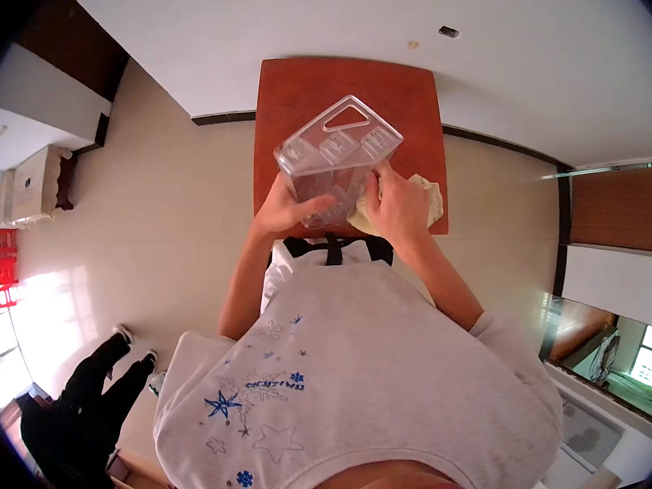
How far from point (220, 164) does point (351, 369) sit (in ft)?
6.484

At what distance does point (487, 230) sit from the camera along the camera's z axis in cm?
172.3

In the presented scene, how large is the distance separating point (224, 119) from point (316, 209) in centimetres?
136.0

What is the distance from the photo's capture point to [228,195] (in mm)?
2049

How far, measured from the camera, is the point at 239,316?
0.393 metres

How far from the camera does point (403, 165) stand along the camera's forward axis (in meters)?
0.818

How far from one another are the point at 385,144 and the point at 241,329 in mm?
361

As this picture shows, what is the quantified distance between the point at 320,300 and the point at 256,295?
110mm

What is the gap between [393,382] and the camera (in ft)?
0.738

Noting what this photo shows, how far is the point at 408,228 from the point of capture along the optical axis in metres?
0.342

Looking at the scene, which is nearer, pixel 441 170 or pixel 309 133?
pixel 309 133

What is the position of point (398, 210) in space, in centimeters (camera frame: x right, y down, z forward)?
(10.1, -4.7, 33.9)

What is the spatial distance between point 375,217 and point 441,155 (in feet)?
2.207

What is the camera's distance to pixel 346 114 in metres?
0.258

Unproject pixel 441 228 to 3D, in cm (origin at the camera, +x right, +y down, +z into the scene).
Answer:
(43.1, -5.8, 86.5)

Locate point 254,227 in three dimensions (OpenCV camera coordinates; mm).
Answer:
(-111, -26, 378)

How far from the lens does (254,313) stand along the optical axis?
41.8 cm

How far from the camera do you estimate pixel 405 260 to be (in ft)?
1.197

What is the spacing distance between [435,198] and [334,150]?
24.5 centimetres
